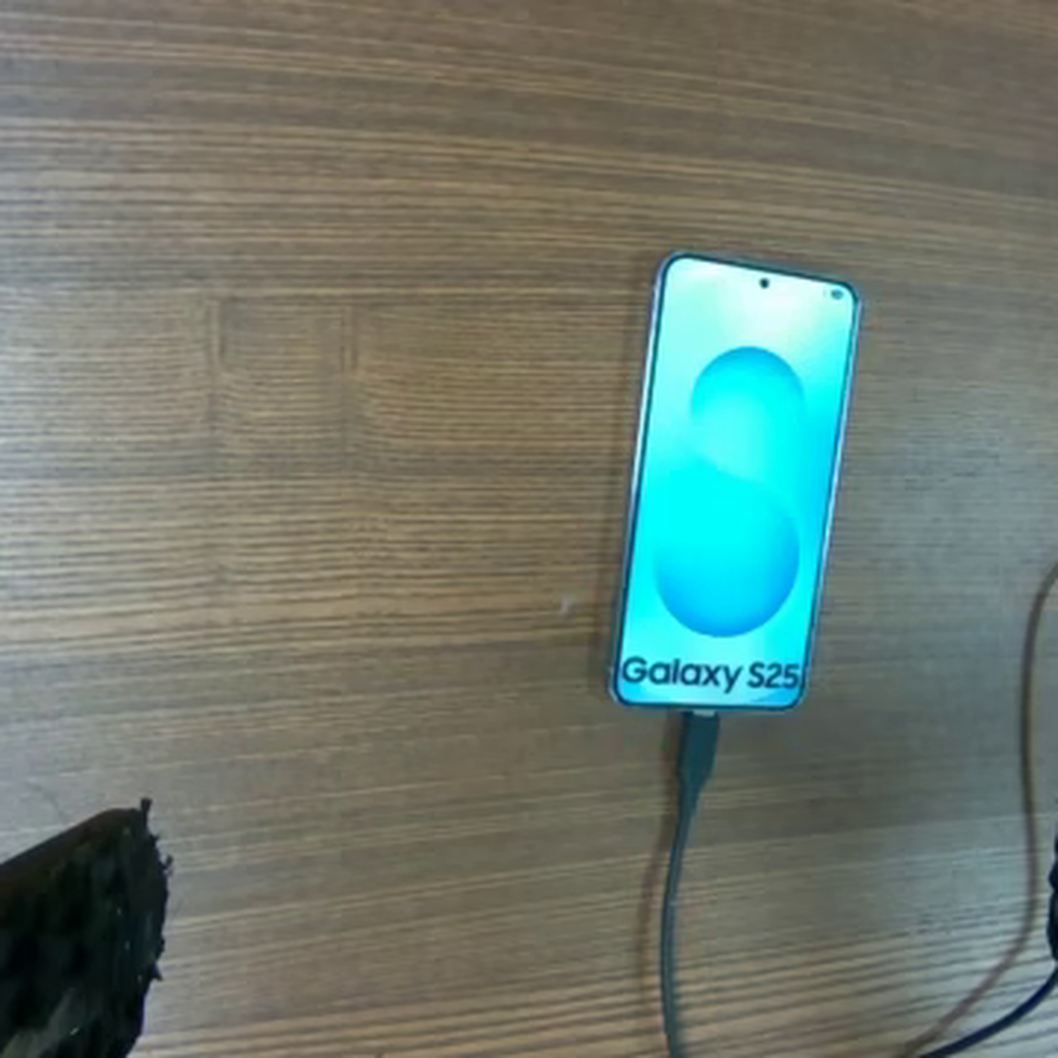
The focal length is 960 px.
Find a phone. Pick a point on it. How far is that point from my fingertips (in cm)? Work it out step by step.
Where the fingertips would meet: pixel (615, 868), depth ≈ 9.5 cm
Phone: pixel (750, 324), depth ≈ 30.7 cm
Ahead = object depth - fingertip depth = 30.7 - 9.5 = 21.2 cm
Right of the fingertips ≈ 4.1 cm
Down from the fingertips ≈ -10.0 cm
Total distance = sqrt(ahead^2 + right^2 + down^2) = sqrt(21.2^2 + 4.1^2 + (-10.0)^2) = 23.8 cm
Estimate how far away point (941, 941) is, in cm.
37.6
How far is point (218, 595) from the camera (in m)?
0.28
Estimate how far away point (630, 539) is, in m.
0.31
